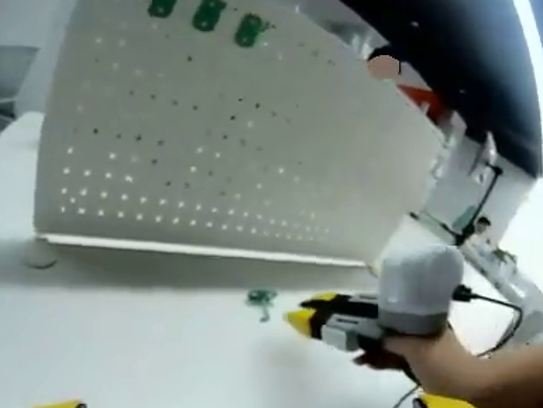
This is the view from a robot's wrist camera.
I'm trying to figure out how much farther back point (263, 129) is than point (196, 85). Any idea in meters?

0.071m

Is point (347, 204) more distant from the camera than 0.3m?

yes

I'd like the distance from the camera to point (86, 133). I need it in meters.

0.282m

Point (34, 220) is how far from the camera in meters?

0.287m

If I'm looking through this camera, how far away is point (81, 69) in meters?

0.246m

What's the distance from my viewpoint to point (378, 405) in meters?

0.296m

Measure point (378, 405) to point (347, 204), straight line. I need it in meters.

0.354m

